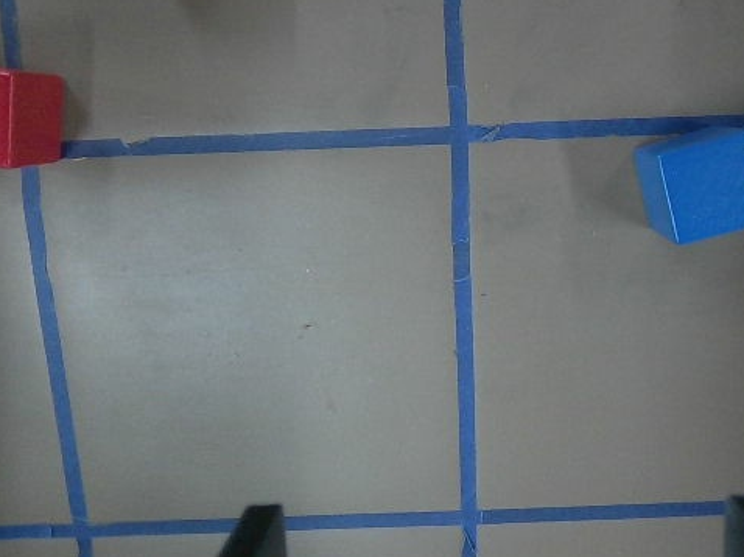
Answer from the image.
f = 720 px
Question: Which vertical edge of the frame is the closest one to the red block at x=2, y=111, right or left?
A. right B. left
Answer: B.

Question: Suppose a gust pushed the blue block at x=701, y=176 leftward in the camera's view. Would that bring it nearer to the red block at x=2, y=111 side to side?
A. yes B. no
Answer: A.

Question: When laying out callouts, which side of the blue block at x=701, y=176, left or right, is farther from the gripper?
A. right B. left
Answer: A.

